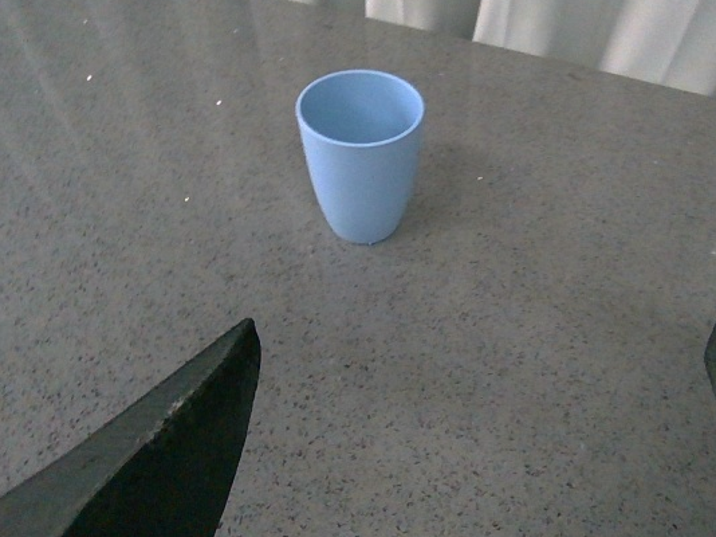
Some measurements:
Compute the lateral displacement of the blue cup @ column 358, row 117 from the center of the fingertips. 5.7 cm to the left
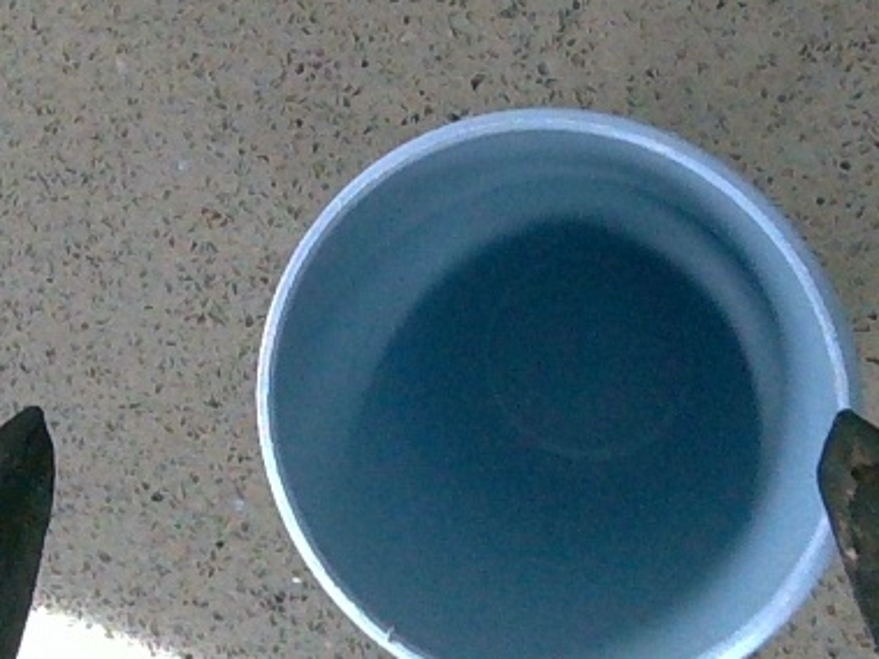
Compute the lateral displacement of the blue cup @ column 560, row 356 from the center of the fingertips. 4.3 cm to the right
